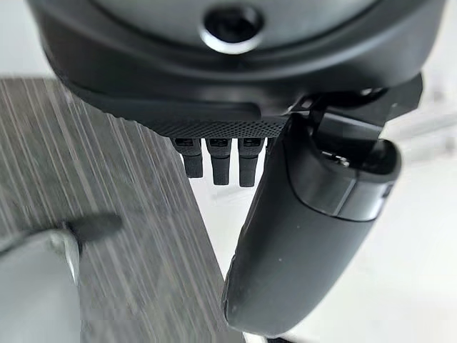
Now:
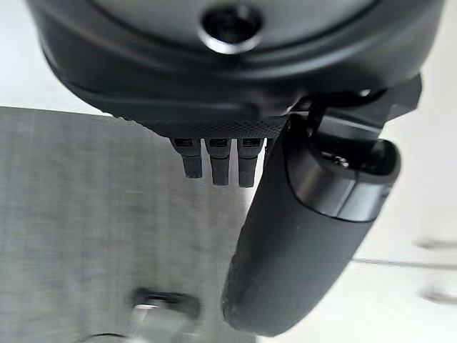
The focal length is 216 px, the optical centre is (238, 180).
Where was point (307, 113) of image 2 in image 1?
on the gripper
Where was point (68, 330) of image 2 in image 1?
out of view
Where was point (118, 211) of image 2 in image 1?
[17, 195]
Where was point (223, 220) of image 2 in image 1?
[154, 184]
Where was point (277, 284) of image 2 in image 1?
on the gripper
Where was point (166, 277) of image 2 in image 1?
[102, 254]
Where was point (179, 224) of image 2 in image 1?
[103, 197]
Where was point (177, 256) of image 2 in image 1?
[109, 229]
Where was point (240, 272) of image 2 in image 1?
on the gripper
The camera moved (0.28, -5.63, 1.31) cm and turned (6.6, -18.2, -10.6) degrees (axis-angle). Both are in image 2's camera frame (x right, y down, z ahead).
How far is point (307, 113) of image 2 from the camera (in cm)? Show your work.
Match in image 1: it moves with the camera, so can't triangulate
Estimated depth ≈ 5.8 cm
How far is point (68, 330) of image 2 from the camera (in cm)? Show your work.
Match in image 1: out of view, so can't triangulate
Estimated depth ≈ 44.5 cm
